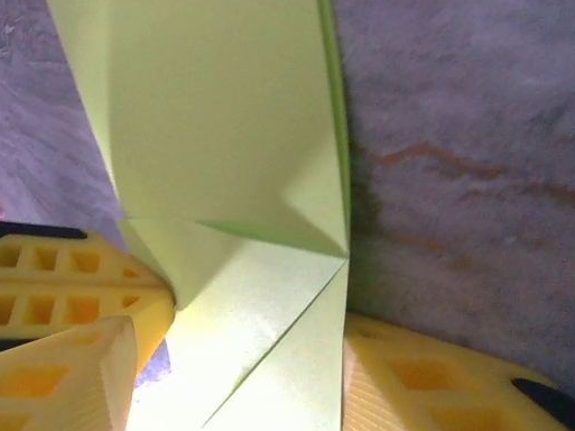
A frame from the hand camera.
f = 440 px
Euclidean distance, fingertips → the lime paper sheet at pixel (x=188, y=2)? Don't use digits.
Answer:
three inches
